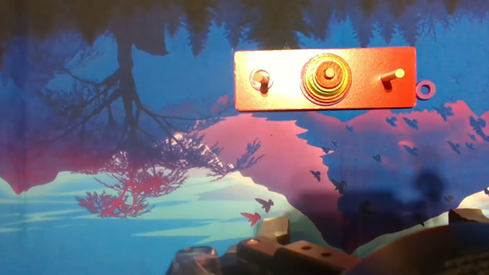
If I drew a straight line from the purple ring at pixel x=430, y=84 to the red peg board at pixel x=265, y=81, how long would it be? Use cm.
16.4 centimeters
